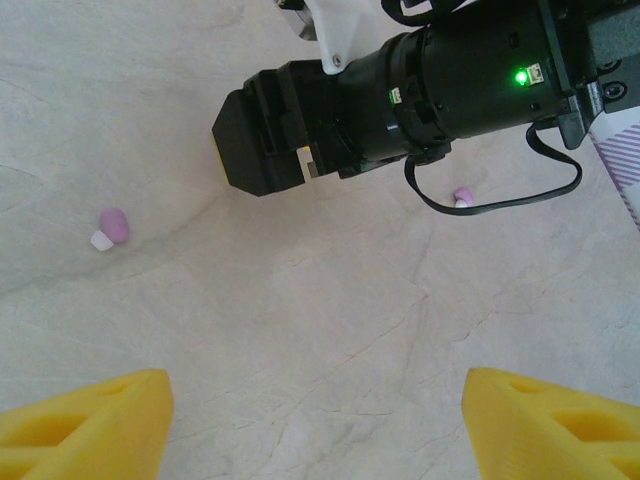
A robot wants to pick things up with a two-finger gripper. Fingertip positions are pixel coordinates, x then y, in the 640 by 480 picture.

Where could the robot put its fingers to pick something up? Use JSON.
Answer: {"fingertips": [[79, 222], [145, 244]]}

